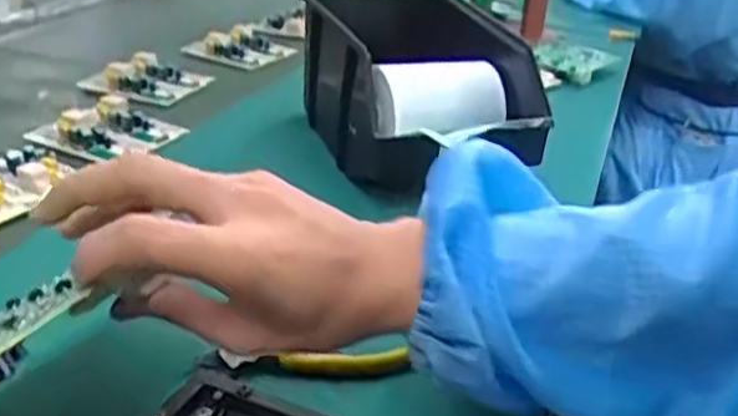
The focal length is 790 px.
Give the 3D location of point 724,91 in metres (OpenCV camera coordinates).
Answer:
(0.549, -0.180, 1.204)

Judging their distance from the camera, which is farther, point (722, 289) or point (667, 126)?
point (667, 126)

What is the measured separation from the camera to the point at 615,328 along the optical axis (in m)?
0.357

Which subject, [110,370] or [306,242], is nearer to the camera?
[306,242]

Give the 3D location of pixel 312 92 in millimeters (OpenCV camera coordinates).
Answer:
(-52, -107, 733)

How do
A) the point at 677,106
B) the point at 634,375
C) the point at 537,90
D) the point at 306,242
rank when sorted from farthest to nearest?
the point at 677,106, the point at 537,90, the point at 634,375, the point at 306,242

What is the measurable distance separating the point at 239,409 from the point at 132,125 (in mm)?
388

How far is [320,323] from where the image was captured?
347mm

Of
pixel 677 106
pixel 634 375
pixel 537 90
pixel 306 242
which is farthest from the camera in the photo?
pixel 677 106

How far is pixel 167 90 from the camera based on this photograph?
2.601 feet

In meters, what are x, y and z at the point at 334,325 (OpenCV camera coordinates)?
(-0.016, 0.053, 0.350)

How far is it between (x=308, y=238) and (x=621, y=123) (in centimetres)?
92.6

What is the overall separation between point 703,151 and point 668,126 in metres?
0.101

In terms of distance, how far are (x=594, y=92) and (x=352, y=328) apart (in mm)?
573

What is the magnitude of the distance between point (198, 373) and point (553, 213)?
19.2cm

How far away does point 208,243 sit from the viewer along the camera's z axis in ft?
0.988

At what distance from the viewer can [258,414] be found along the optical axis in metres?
0.383

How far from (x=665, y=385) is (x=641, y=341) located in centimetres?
3.3

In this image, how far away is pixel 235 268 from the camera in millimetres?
306

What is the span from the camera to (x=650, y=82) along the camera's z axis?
3.839ft

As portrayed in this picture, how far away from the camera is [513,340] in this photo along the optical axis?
34.4 centimetres

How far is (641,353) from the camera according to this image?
367 mm
